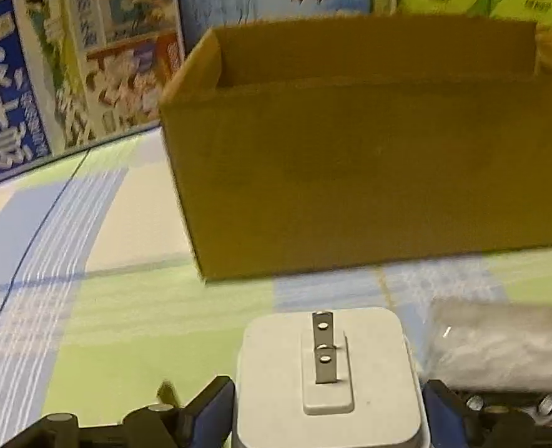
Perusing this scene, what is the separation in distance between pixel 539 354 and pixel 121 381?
22.3 centimetres

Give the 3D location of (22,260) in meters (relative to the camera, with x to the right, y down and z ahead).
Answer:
(-0.223, 0.026, 0.365)

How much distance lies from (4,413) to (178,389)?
11.7 cm

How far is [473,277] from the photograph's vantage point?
0.283 meters

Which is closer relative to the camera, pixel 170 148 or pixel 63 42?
pixel 170 148

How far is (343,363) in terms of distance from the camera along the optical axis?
0.432 ft

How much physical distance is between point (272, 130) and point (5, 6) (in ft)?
1.258

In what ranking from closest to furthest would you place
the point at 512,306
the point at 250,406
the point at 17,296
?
the point at 250,406 < the point at 512,306 < the point at 17,296

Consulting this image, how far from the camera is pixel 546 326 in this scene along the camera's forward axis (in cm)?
19.4

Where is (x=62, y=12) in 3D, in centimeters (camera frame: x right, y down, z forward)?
(-23.8, -23.5, 43.5)

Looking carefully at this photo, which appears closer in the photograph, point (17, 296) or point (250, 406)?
point (250, 406)

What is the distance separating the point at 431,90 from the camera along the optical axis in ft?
0.757

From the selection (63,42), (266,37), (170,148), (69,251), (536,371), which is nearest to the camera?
(536,371)

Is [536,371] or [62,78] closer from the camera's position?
[536,371]

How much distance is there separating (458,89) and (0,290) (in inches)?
14.29

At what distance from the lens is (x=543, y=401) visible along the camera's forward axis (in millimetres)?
170

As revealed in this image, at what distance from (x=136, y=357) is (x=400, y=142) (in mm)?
197

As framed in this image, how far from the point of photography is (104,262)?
34.6cm

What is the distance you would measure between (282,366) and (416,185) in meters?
0.166

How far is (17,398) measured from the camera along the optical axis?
0.793 ft

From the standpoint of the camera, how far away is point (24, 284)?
33.7 cm

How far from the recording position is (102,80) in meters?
0.497

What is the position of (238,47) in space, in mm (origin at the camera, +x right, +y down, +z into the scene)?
(-38, -167, 416)
